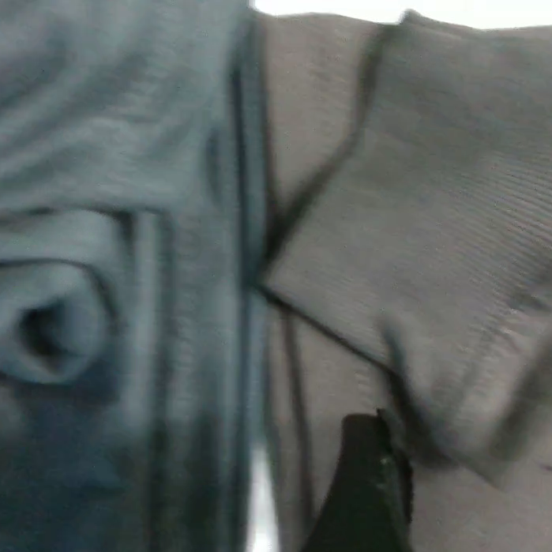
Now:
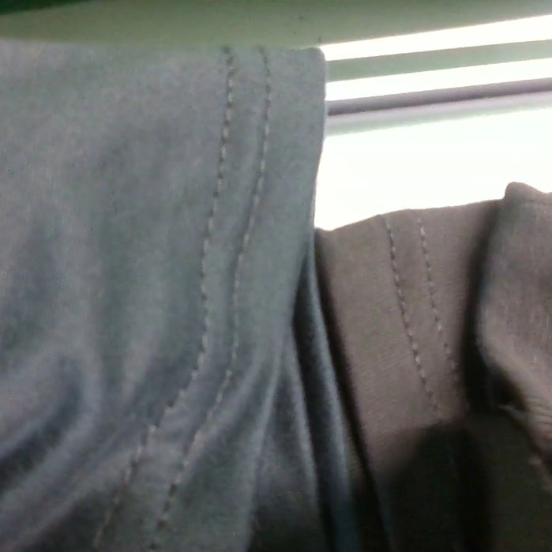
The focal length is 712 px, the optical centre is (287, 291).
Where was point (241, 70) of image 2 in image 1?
out of view
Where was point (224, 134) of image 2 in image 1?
out of view
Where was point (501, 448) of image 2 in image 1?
on the gripper
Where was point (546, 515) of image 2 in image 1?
on the gripper
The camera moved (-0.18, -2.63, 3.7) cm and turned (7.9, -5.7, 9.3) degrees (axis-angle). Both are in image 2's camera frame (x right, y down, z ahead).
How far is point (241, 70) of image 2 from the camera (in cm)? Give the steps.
Match in image 1: out of view, so can't triangulate
Estimated depth ≈ 10.6 cm
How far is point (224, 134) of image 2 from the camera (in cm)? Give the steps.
Match in image 1: out of view, so can't triangulate
Estimated depth ≈ 10.1 cm
